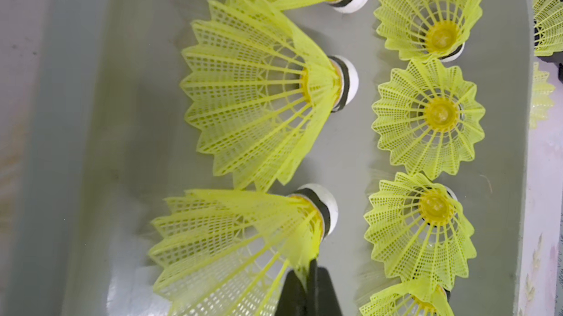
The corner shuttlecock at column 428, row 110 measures 6 centimeters across.
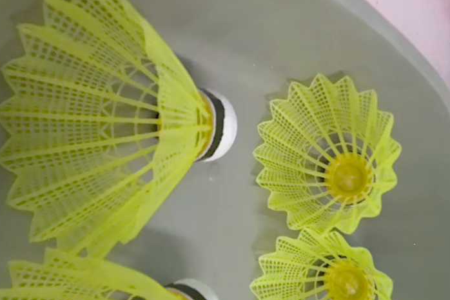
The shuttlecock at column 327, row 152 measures 6 centimeters across.
